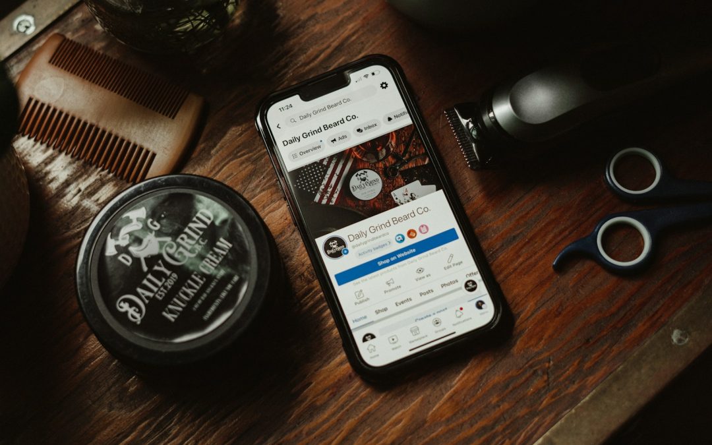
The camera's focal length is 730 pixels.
Question: For a two-finger grasp, how wide is the black tin container? A rough figure will do.
Answer: 9 cm

Question: open gripper how much for the smartphone? A rough figure will do.
Answer: 8 cm

Question: Let me know the depth of the white rubber ring insert at (x=634, y=225). A rough figure will do.
Answer: 36 cm

Question: How far does the camera sit from the smartphone? A rough figure will do.
Answer: 36 cm

Question: At what distance from the camera does the black tin container appear? A rough figure will do.
Answer: 32 cm

Question: What is the true length of the phone case, not its size in pixels? A rough figure will do.
Answer: 15 cm

Question: How wide is the phone case where the fingers would close on it? A rough figure will do.
Answer: 8 cm

